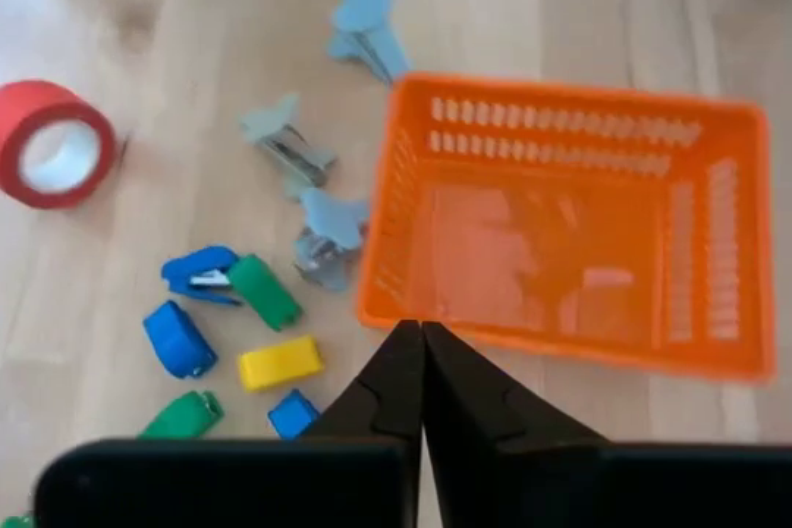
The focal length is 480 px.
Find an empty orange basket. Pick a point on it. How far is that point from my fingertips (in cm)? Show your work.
Where the fingertips would meet: at (426, 344), depth ≈ 10.9 cm
Empty orange basket: at (572, 220), depth ≈ 24.0 cm
Forward = object depth − fingertip depth = 24.0 − 10.9 = 13.1 cm
Right of the fingertips ≈ 8.7 cm
Down from the fingertips ≈ -4.0 cm
Distance = √(forward² + right² + down²) = √(13.1² + 8.7² + (-4.0)²) = 16.2 cm
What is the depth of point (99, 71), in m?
0.291
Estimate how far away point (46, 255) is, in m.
0.263
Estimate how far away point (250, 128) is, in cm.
22.8
